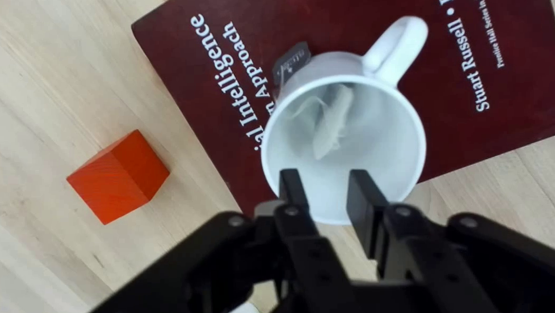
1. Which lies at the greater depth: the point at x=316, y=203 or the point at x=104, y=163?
point at x=104, y=163
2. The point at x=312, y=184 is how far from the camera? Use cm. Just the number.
22.8
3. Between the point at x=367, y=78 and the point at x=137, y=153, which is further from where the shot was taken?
point at x=137, y=153
